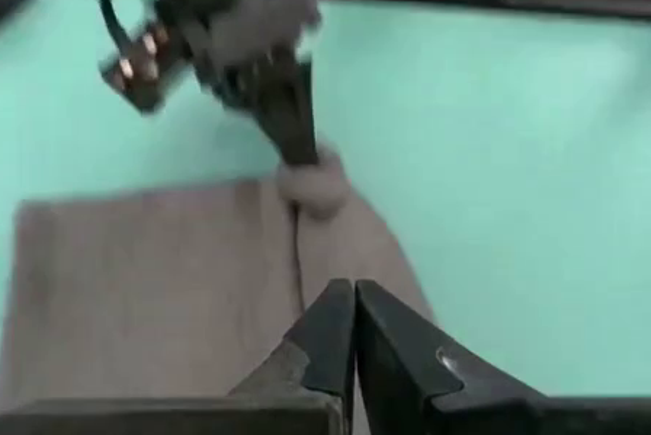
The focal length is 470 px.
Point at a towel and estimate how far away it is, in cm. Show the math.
Location: (144, 290)
Endpoints: (4, 321), (400, 247)
Size in pixels = sqrt((400 - 4)^2 + (321 - 247)^2) = 403 px
Real size ≈ 23.5 cm
Depth = focal length * real size / size in pixels = 470 * 23.5 / 403 = 27.4 cm
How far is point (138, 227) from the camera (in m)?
0.306
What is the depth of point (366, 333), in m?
0.088
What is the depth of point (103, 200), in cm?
32.1
